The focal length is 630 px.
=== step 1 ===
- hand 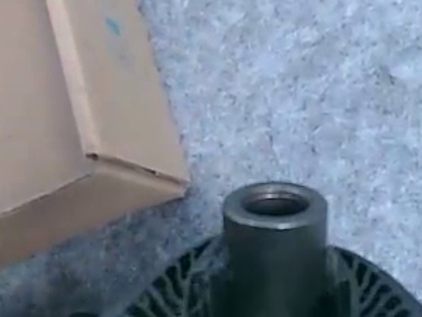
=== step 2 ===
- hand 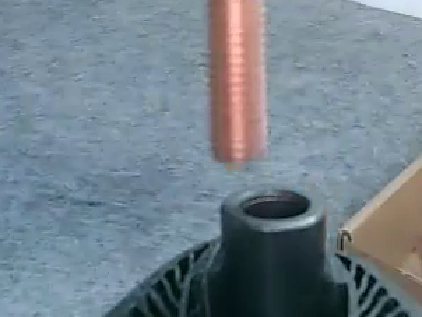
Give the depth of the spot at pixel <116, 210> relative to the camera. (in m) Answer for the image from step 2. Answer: 0.334 meters from the camera.
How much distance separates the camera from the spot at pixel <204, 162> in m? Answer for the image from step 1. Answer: Depth: 0.201 meters.
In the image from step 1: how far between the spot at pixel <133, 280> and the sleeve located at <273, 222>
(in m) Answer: Best guess: 0.104 meters.
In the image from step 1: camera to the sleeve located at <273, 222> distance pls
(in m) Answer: Roughly 0.109 meters from the viewpoint.
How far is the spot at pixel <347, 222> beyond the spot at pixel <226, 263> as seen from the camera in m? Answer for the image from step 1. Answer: About 0.064 meters further away.
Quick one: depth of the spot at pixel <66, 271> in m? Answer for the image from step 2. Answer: Close to 0.303 meters.
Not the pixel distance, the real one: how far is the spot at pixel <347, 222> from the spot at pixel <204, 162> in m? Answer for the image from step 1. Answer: Straight line: 0.049 meters.
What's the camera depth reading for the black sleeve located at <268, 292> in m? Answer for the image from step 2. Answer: 0.108 meters from the camera.
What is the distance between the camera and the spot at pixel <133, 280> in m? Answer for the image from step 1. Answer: 0.204 meters or so.
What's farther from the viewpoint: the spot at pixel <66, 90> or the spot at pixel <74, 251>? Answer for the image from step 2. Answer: The spot at pixel <66, 90> is the more distant one.
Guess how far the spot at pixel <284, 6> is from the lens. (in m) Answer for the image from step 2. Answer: The depth is 0.523 meters.
